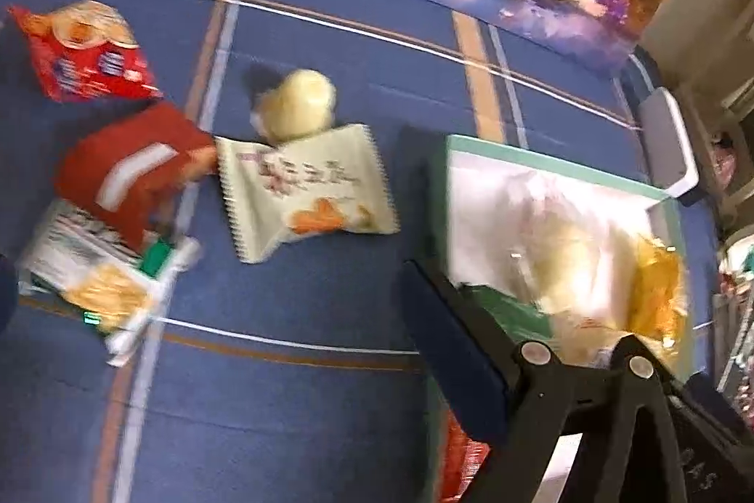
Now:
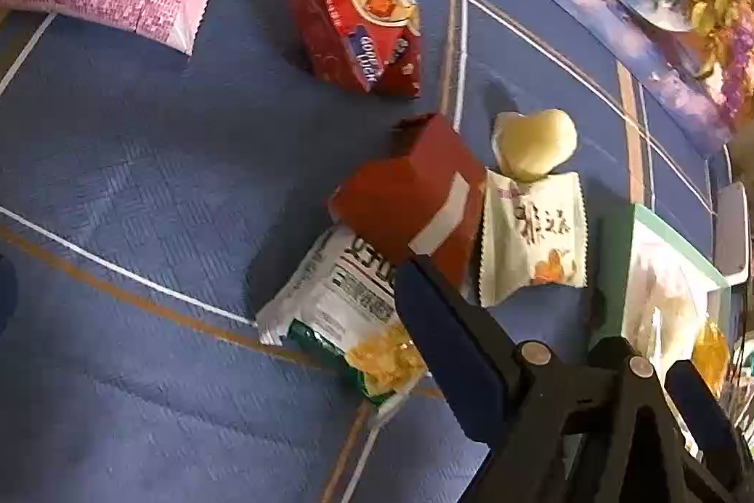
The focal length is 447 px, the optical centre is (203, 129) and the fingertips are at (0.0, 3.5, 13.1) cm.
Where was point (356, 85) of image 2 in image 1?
[80, 98]
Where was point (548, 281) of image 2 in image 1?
[325, 230]
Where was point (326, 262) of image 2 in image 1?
[44, 224]
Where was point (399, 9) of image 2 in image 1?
[94, 32]
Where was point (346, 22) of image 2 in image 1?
[58, 54]
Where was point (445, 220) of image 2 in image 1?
[122, 180]
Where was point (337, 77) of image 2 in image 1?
[58, 95]
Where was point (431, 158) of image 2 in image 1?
[122, 136]
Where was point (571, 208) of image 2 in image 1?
[356, 157]
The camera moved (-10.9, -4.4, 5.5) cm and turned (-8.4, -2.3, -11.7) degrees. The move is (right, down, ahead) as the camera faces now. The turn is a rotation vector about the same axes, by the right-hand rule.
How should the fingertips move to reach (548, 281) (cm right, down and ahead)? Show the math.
Match in image 1: (325, 230)
Lens distortion: too large to triangulate
Estimated depth ≈ 15.8 cm
Right of the camera ≈ 16.6 cm
Down from the camera ≈ 7.3 cm
From the fingertips = (right, down, depth) - fingertips = (16.6, 7.3, 15.8) - (0.0, 3.5, 13.1) = (16.6, 3.8, 2.7) cm
Between the fingers? no
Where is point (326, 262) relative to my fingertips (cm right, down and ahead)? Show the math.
Match in image 1: (44, 224)
Lens distortion: too large to triangulate
Estimated depth ≈ 14.4 cm
Right of the camera ≈ 4.2 cm
Down from the camera ≈ 4.5 cm
From the fingertips = (right, down, depth) - fingertips = (4.2, 4.5, 14.4) - (0.0, 3.5, 13.1) = (4.2, 1.0, 1.3) cm
Between the fingers? maybe
